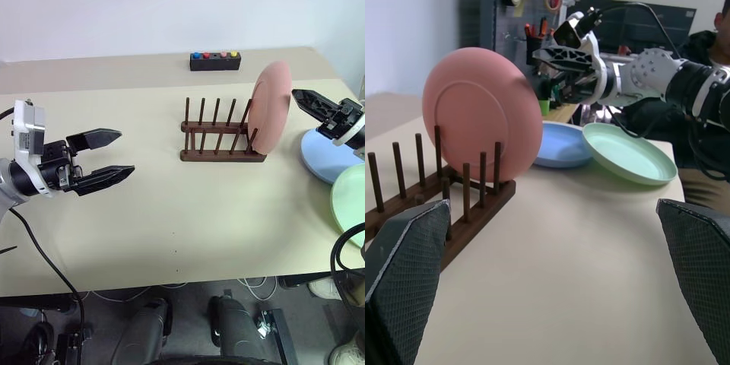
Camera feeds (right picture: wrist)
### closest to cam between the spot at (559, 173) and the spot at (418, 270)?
The spot at (418, 270).

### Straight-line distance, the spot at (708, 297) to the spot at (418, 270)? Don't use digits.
Seven centimetres.

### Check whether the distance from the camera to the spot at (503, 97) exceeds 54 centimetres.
No.

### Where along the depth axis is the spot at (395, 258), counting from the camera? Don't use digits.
Six centimetres.

